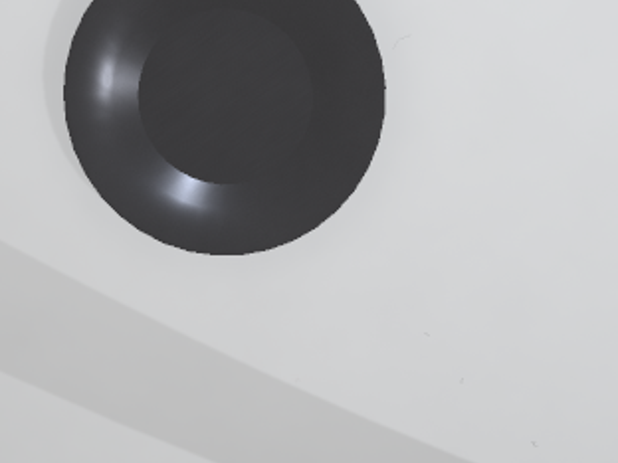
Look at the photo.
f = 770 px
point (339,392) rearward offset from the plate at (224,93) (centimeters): 6.6
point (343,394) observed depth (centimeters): 47.9
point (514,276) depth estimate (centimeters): 46.2
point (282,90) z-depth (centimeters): 41.5
